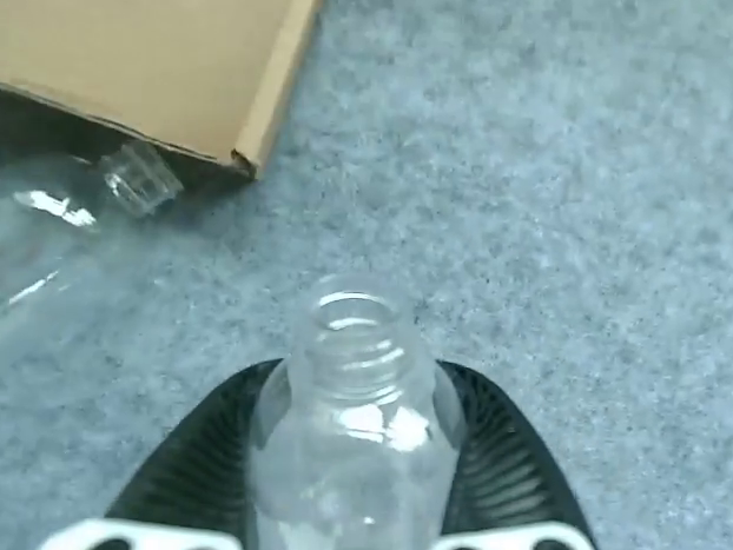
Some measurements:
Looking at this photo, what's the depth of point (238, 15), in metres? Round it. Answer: 0.17
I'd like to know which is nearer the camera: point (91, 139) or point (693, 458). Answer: point (91, 139)
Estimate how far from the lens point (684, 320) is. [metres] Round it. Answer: 0.19
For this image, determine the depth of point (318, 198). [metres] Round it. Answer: 0.17
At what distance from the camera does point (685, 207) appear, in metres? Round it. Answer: 0.19
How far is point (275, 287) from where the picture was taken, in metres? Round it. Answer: 0.17
